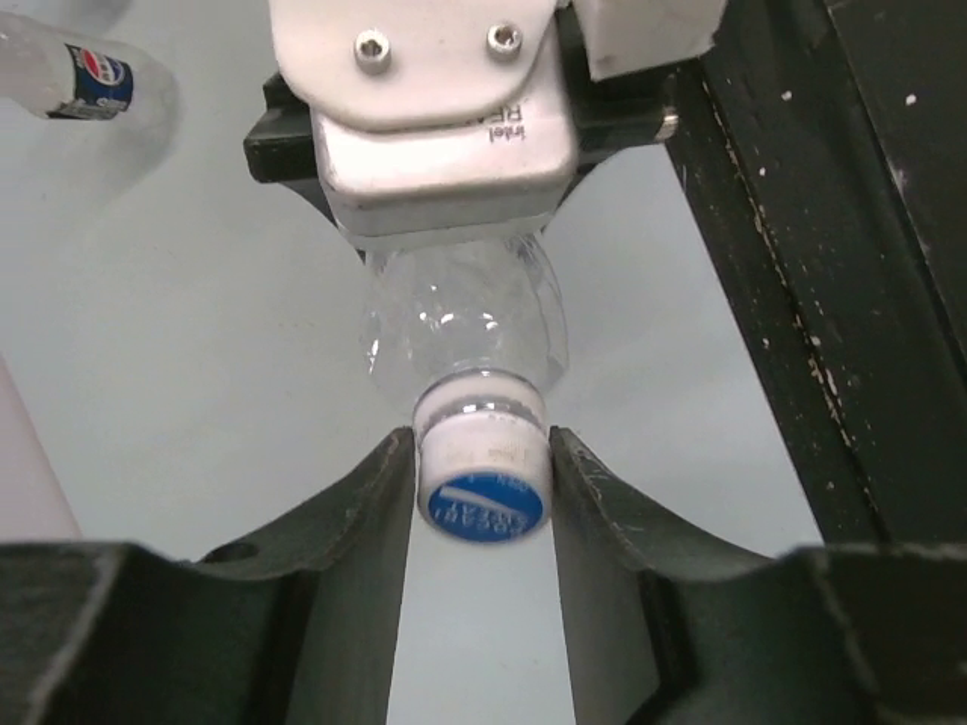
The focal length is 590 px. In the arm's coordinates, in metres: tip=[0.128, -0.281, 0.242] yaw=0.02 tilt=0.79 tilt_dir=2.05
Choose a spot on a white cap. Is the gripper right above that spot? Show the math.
White cap: at (485, 459)
Spot straight below the gripper: (481, 436)
Error right in the image ≈ 0.012 m
Error up in the image ≈ 0.003 m
Image right, in the arm's axes = (cos(yaw), sin(yaw)) = (cos(0.02), sin(0.02)) = (1.000, 0.020)
Image up, in the arm's axes = (-sin(yaw), cos(yaw)) = (-0.020, 1.000)
Move = error right × image right + error up × image up = 0.012 × (1.000, 0.020) + 0.003 × (-0.020, 1.000) = (0.012, 0.003) m
Goal = tip + move = (0.128, -0.281) + (0.012, 0.003) = (0.140, -0.278) m
Distance to move = √(0.012² + 0.003²) = 0.012 m
Lined up (within 0.02 m)? 0.012 < 0.02, so yes
